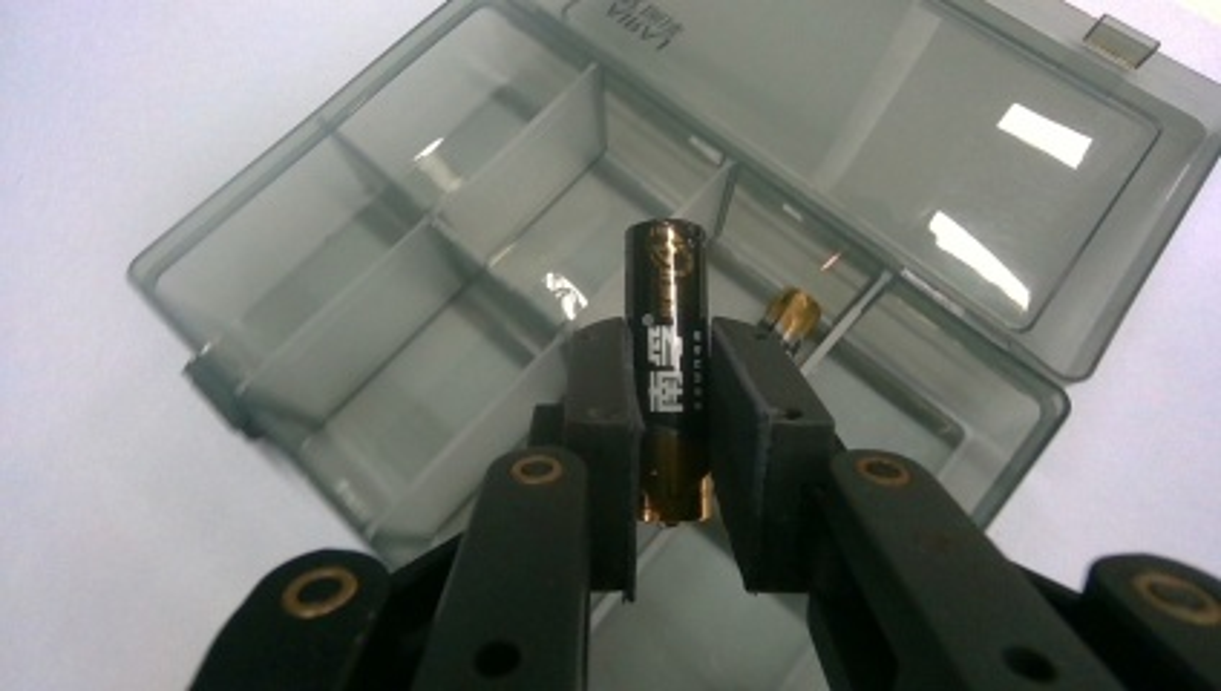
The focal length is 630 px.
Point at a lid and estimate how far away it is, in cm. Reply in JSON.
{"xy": [971, 122], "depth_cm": 20.4}
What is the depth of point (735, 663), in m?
0.161
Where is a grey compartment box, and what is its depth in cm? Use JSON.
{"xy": [931, 159], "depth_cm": 20.0}
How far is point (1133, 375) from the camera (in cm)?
18.1
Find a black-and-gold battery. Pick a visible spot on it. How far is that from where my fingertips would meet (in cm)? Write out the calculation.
Where the fingertips would meet: pixel (658, 393), depth ≈ 11.2 cm
Black-and-gold battery: pixel (666, 272), depth ≈ 9.6 cm
Forward = object depth - fingertip depth = 9.6 - 11.2 = -1.6 cm
Right of the fingertips ≈ 0.0 cm
Down from the fingertips ≈ -2.0 cm
Distance = √(forward² + right² + down²) = √((-1.6)² + 0.0² + (-2.0)²) = 2.6 cm
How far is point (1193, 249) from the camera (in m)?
0.192
